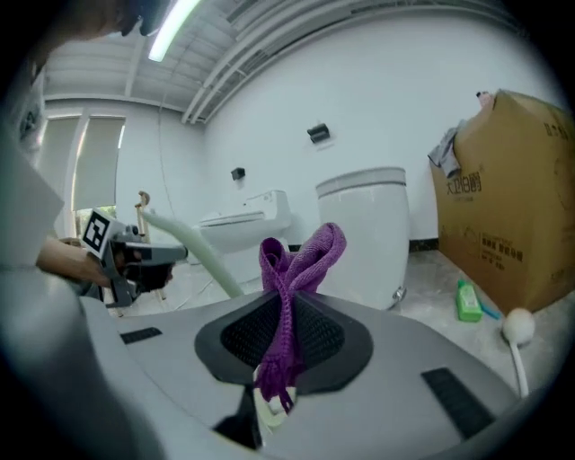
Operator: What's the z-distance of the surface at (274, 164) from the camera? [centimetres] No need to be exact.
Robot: I'd estimate 135cm.
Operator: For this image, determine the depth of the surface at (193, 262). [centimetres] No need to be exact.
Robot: I'd estimate 140cm.
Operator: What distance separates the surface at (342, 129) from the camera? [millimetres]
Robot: The surface at (342, 129) sits about 928mm away.
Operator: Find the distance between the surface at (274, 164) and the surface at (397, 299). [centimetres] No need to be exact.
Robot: Somewhere around 145cm.
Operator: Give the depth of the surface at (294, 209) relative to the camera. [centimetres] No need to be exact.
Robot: It's roughly 132cm from the lens.
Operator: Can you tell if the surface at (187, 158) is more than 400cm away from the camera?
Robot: No.
